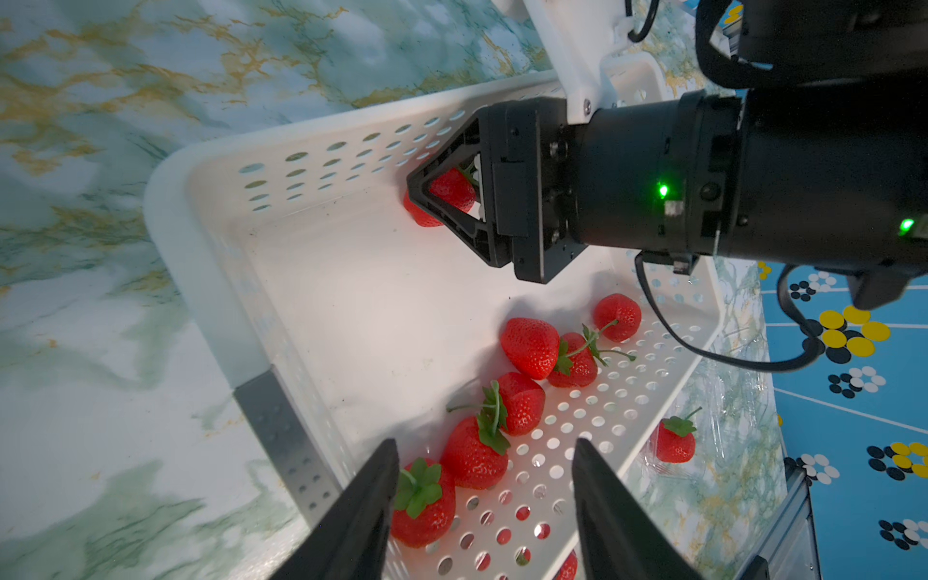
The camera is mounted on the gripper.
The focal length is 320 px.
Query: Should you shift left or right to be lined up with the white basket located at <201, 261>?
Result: left
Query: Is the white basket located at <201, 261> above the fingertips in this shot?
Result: yes
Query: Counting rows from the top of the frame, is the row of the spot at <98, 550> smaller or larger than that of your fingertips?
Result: larger
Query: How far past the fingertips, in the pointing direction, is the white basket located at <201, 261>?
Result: ~0.9 in
